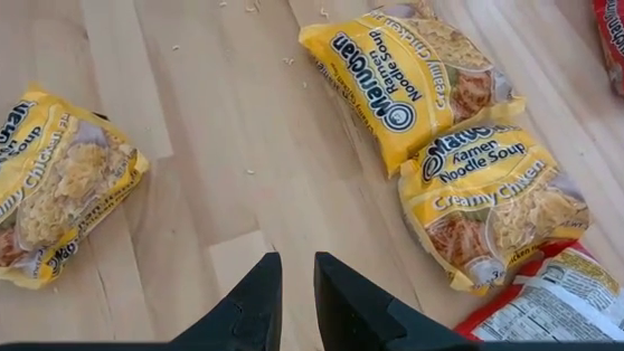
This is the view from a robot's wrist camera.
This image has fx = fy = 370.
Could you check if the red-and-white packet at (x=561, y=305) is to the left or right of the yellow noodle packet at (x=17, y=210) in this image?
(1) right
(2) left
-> (1) right
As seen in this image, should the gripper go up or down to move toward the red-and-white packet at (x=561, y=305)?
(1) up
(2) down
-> (2) down
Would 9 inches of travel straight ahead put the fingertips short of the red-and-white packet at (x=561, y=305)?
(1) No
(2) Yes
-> (1) No
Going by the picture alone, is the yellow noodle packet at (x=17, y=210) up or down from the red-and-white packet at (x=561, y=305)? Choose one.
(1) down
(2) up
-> (2) up
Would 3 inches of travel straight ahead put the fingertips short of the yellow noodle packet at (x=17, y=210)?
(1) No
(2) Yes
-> (2) Yes
